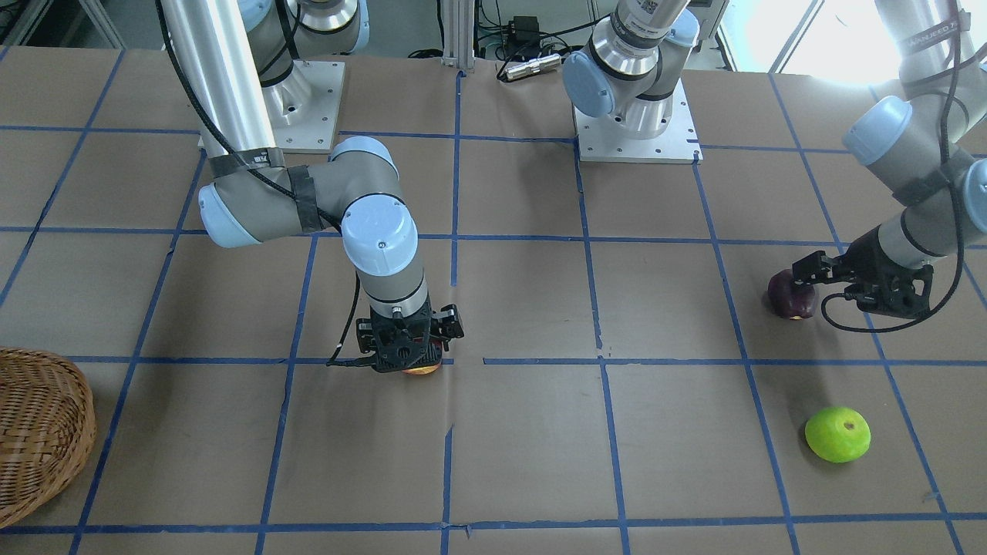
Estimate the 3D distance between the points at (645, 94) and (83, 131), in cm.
109.4
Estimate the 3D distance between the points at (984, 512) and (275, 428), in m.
1.034
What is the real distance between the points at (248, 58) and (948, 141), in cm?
78.4
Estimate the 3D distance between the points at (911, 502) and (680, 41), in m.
0.800
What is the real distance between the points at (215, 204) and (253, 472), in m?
0.391
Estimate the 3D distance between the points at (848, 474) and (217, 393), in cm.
94.9
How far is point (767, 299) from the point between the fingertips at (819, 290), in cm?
8.4
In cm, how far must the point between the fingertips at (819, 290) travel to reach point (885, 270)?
15.9
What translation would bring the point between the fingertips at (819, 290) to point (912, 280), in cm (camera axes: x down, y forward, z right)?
-1.5, -17.4, 1.4
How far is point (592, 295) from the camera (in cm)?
93.0
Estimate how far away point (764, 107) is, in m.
1.176
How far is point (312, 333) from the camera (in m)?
0.864
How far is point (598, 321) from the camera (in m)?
0.901
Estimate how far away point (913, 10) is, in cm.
63.5
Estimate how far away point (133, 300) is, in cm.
87.8
